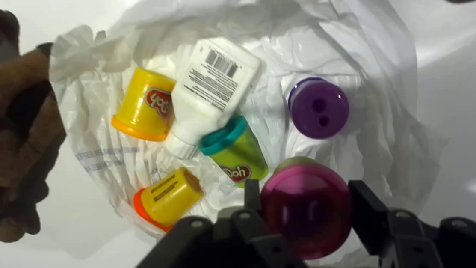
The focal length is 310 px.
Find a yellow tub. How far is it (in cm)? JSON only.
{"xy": [143, 104], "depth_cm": 27.5}
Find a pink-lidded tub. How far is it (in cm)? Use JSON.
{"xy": [303, 209], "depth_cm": 16.5}
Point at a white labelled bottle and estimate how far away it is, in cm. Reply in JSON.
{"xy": [212, 81], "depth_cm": 26.7}
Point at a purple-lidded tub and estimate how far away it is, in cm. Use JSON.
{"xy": [320, 111], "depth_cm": 24.8}
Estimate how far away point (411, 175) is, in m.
0.25
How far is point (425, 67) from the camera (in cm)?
28.5
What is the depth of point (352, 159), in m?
0.30
